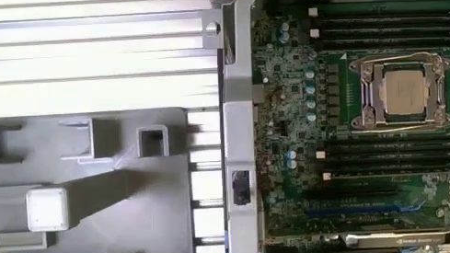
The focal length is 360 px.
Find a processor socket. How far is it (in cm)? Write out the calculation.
Pixel: (402, 86)
Endpoints: (359, 92), (443, 90)
Apparent size = √((443 - 359)² + (92 - 90)²) = 84 px
Actual size ≈ 8.3 cm
Distance = focal length × actual size / apparent size = 360 × 8.3 / 84 = 35.6 cm
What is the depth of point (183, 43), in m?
0.38
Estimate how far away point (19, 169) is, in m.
0.37
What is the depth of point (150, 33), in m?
0.38
